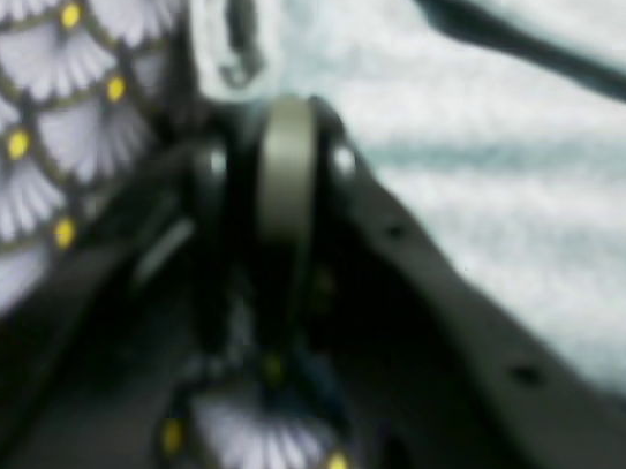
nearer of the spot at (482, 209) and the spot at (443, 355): the spot at (443, 355)
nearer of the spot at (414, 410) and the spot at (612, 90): the spot at (414, 410)
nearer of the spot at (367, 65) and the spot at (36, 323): the spot at (36, 323)
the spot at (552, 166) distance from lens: 16.8 centimeters
